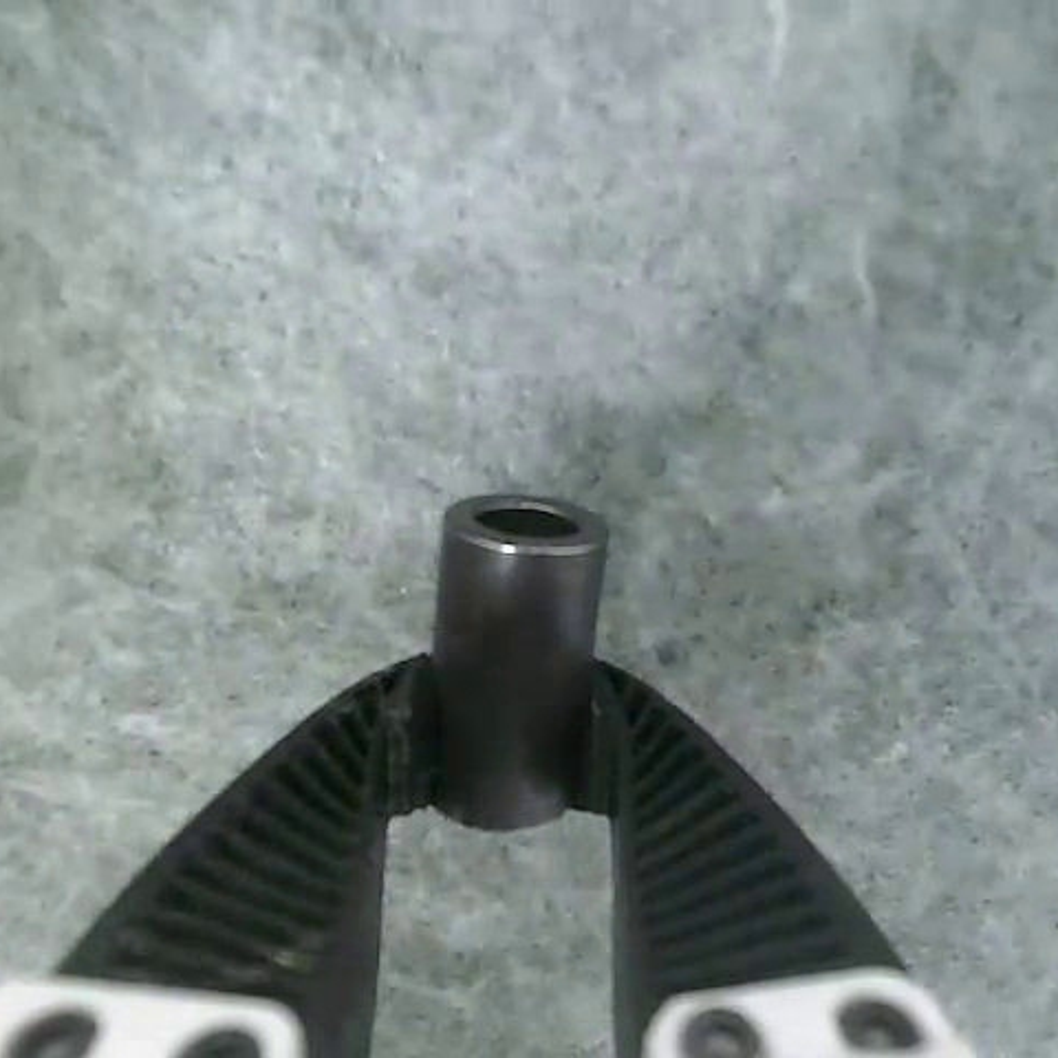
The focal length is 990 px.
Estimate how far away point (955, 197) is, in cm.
13.1
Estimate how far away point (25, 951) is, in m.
0.138
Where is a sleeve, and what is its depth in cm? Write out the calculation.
Pixel: (516, 651)
Edge pixels: (500, 829), (527, 497)
Size in pixels = √((527 - 500)² + (829 - 497)²) = 333 px
Physical size ≈ 4.0 cm
Distance = focal length × physical size / size in pixels = 990 × 4.0 / 333 = 11.9 cm
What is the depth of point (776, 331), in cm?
13.3
